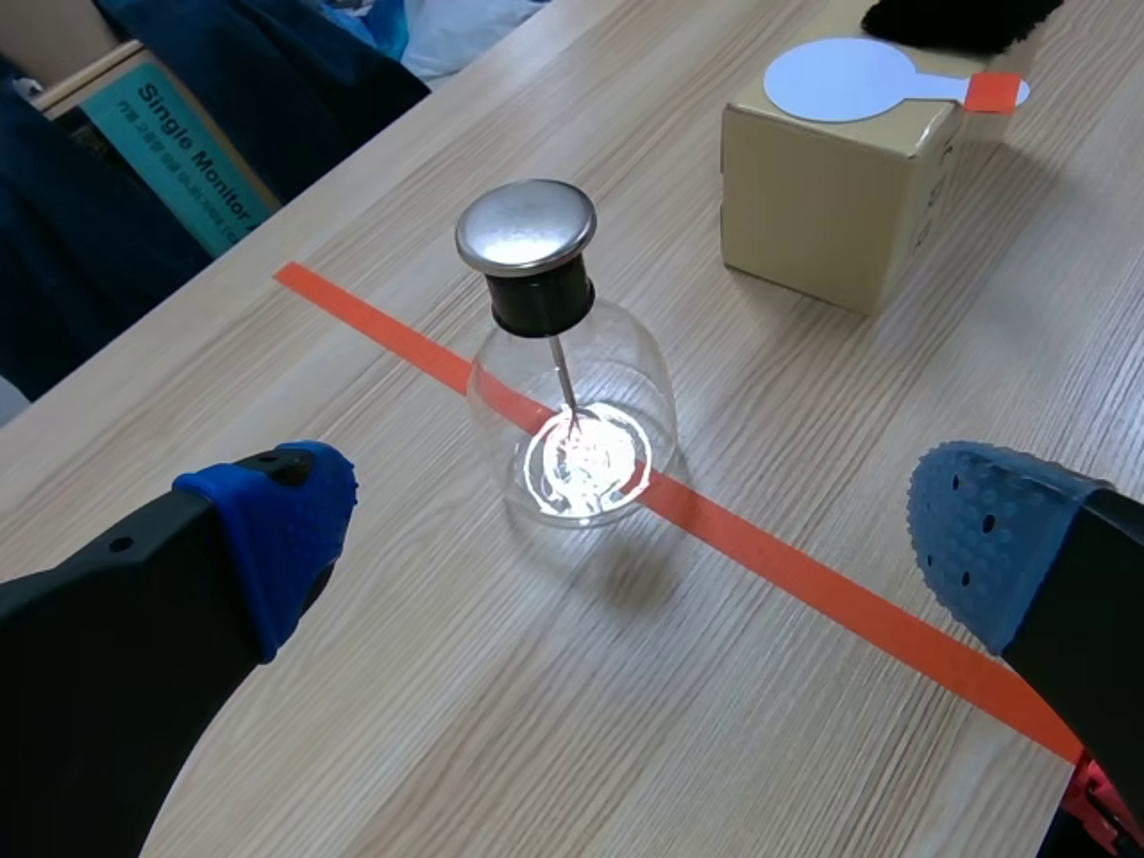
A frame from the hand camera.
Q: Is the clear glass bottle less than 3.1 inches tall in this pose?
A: no
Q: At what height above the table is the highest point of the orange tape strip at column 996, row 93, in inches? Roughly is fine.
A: 4
